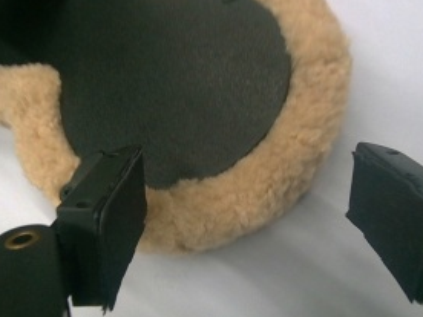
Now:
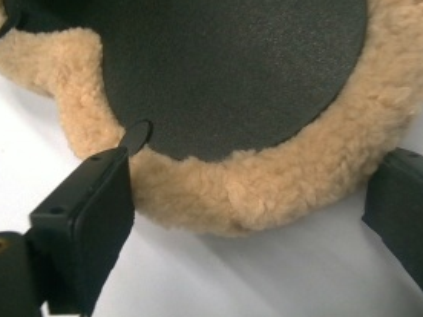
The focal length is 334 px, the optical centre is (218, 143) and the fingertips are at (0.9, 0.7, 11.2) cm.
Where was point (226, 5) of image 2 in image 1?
[176, 53]
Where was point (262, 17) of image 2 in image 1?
[206, 66]
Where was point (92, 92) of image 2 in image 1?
[50, 124]
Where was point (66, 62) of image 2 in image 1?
[25, 95]
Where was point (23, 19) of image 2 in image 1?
out of view
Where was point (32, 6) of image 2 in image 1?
out of view
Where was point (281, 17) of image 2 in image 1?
[221, 67]
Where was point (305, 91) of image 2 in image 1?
[240, 130]
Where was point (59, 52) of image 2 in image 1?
[17, 86]
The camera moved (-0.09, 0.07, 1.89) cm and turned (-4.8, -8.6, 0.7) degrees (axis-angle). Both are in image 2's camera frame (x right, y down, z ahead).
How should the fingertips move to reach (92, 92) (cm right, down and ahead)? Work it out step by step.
Same point in image 1: (50, 124)
Lens distortion: small
Corrected for the turn = (50, 124) rotated by (4.8, 8.6, -0.7) degrees = (107, 99)
Shift in x = 107 - 92 = 15 px
Pixels from centre = 107 - 218 = -111 px
Depth = (focal length * move right - pixels from centre * move ahead) / shift = (334 * (-0.09) - (-111) * 1.89) / 15 = (-30.06 - (-209.79)) / 15 = 179.73 / 15 = 12.0 cm
Right of the camera = (x - centre x) * depth / focal length = (92 - 218) * 12.0 / 334 = -4.5 cm
Down from the camera = (y - centre y) * depth / focal length = (92 - 143) * 12.0 / 334 = -1.8 cm
From the fingertips = (right, down, depth) - fingertips = (-4.5, -1.8, 12.0) - (0.9, 0.7, 11.2) = (-5.4, -2.5, 0.8) cm
If I closed now, would that point be between the fingertips? no
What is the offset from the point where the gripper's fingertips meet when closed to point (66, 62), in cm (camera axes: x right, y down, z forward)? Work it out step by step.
Same point in image 1: (25, 95)
Lens distortion: small
Corrected for the turn = (25, 95) rotated by (4.8, 8.6, -0.7) degrees = (84, 72)
Shift in x = 84 - 66 = 18 px
Pixels from centre = 84 - 218 = -134 px
Depth = (focal length * move right - pixels from centre * move ahead) / shift = (334 * (-0.09) - (-134) * 1.89) / 18 = (-30.06 - (-253.26)) / 18 = 223.2 / 18 = 12.4 cm
Right of the camera = (x - centre x) * depth / focal length = (66 - 218) * 12.4 / 334 = -5.6 cm
Down from the camera = (y - centre y) * depth / focal length = (62 - 143) * 12.4 / 334 = -3.0 cm
From the fingertips = (right, down, depth) - fingertips = (-5.6, -3.0, 12.4) - (0.9, 0.7, 11.2) = (-6.5, -3.7, 1.2) cm
If I closed now, would that point be between the fingertips? no
